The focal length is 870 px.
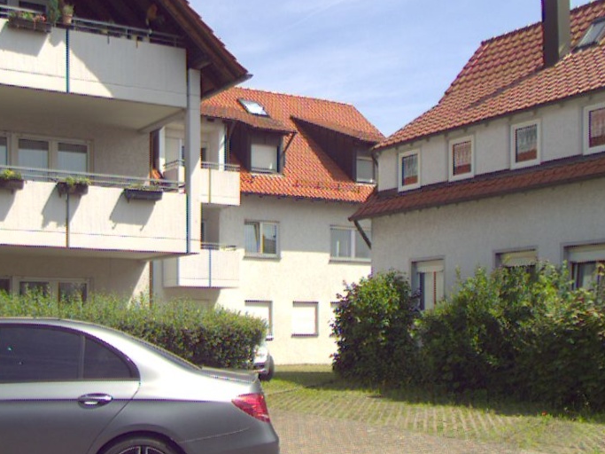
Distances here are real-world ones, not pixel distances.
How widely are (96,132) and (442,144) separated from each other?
845 centimetres

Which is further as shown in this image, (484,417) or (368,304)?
(368,304)

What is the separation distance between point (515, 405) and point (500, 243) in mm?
5674

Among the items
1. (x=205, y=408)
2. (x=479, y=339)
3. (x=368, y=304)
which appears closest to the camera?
(x=205, y=408)

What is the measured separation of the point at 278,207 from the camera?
32901mm

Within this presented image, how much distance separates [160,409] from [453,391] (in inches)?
484

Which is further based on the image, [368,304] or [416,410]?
[368,304]

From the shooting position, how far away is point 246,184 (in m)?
31.4

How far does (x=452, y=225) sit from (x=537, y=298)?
5.36 meters

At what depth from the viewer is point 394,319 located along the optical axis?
1970 centimetres

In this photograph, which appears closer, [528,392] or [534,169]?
[528,392]

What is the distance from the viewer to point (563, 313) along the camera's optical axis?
51.2 feet

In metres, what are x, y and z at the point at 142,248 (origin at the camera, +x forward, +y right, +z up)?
(17.72, -3.29, -0.40)

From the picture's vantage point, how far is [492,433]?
11.9 m

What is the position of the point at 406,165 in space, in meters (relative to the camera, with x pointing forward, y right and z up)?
(23.17, 2.51, 1.45)

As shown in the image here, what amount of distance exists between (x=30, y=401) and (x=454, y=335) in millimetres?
12648

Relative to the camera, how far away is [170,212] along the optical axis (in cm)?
1673

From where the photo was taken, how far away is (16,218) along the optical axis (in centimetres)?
1480

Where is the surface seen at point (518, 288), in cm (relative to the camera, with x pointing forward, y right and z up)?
(1690, 388, -113)

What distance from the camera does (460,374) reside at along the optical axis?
1763 cm

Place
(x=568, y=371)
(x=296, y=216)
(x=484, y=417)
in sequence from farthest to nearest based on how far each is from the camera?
(x=296, y=216)
(x=568, y=371)
(x=484, y=417)

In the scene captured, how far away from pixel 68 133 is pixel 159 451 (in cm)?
1339

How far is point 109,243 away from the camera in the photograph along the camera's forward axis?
52.2ft
